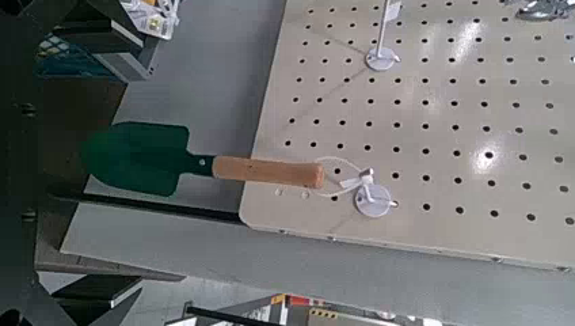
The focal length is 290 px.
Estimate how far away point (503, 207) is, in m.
0.264
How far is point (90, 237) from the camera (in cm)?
38.3
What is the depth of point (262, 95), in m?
0.407
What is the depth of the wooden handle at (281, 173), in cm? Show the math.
Physical size: about 8.7 cm
Edges: (213, 168), (322, 176)
Apparent size = sqrt((322 - 213)^2 + (176 - 168)^2) = 109 px
Depth = focal length * physical size / apparent size = 290 * 8.7 / 109 = 23.1 cm
